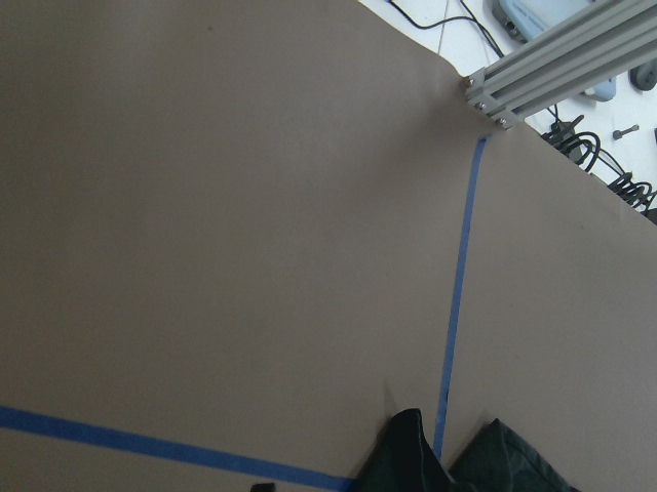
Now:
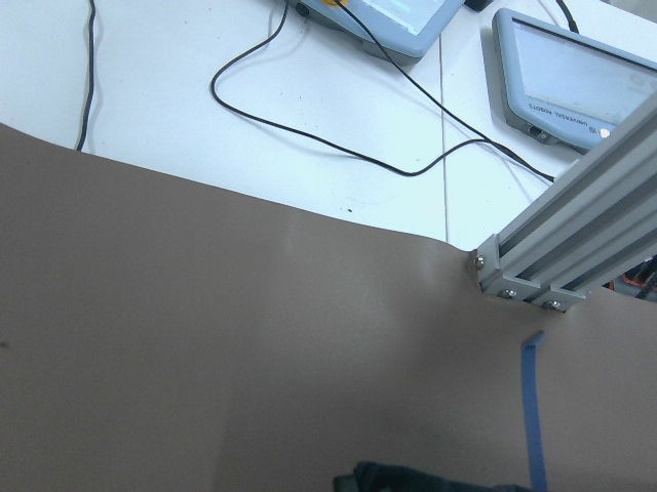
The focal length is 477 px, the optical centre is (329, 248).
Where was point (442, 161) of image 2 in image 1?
[442, 25]
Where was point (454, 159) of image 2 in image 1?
[450, 26]
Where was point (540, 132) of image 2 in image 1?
[513, 28]
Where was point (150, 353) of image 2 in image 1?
[289, 65]
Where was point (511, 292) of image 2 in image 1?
[483, 105]
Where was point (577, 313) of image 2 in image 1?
[512, 132]
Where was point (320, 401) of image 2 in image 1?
[373, 126]
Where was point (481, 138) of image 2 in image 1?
[472, 18]
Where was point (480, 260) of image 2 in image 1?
[471, 82]
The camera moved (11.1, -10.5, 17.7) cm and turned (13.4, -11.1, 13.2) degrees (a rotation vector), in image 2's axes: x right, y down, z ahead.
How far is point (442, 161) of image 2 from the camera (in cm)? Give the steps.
Match in image 1: (442, 25)
Lens distortion: small
With the camera's turn undone = (442, 25) rotated by (-13.4, 11.1, -13.2) degrees = (489, 112)
Parallax in y = 112 - 161 = -49 px
Pixels from centre = 112 - 248 = -136 px
Depth = (focal length * move down - pixels from centre * move ahead) / parallax = (477 * (-10.5) - (-136) * 17.7) / (-49) = (-5008.5 - (-2407.2)) / (-49) = -2601.3 / (-49) = 53.1 cm
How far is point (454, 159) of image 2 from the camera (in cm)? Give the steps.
Match in image 1: (450, 26)
Lens distortion: small
With the camera's turn undone = (450, 26) rotated by (-13.4, 11.1, -13.2) degrees = (498, 110)
Parallax in y = 110 - 159 = -49 px
Pixels from centre = 110 - 248 = -138 px
Depth = (focal length * move down - pixels from centre * move ahead) / parallax = (477 * (-10.5) - (-138) * 17.7) / (-49) = (-5008.5 - (-2442.6)) / (-49) = -2565.9 / (-49) = 52.4 cm
